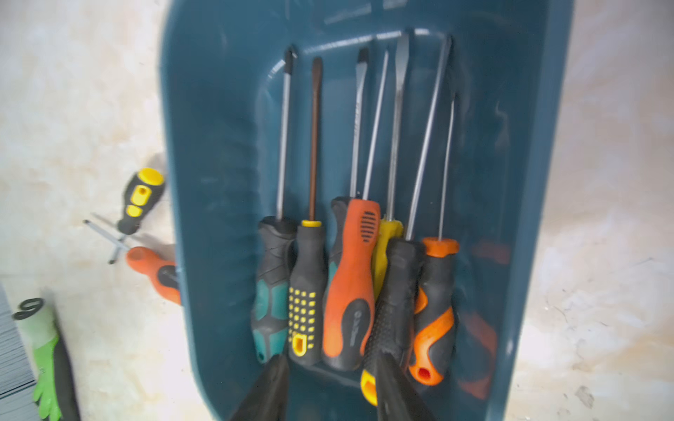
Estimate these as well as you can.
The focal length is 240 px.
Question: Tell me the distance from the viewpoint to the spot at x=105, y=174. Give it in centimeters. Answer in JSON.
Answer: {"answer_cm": 28.0}

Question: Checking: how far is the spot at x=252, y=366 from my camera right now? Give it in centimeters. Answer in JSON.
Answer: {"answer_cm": 18.0}

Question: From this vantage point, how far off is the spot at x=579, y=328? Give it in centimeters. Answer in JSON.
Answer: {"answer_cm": 12.9}

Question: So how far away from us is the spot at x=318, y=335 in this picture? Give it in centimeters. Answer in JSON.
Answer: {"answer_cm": 16.4}

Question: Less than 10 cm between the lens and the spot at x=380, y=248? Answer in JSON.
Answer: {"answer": false}

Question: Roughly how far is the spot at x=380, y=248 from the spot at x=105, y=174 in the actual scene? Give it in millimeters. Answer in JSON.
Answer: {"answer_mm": 336}

